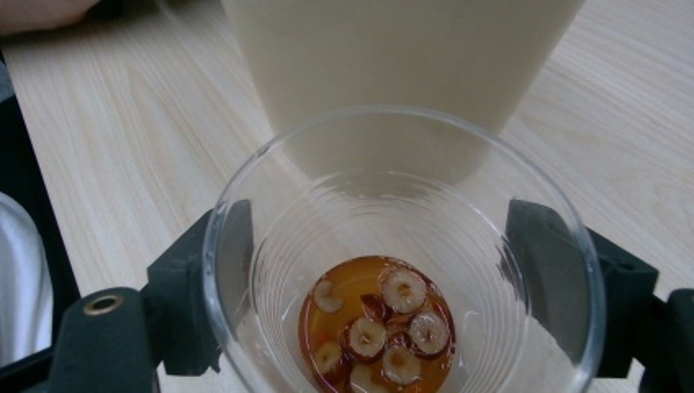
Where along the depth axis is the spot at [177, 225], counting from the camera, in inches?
6.8 in
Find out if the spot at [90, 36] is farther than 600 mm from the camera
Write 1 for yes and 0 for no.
0
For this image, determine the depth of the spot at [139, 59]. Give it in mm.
242 mm
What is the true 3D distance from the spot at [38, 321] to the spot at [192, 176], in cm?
9.0 cm
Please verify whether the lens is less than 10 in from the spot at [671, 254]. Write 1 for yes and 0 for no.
1
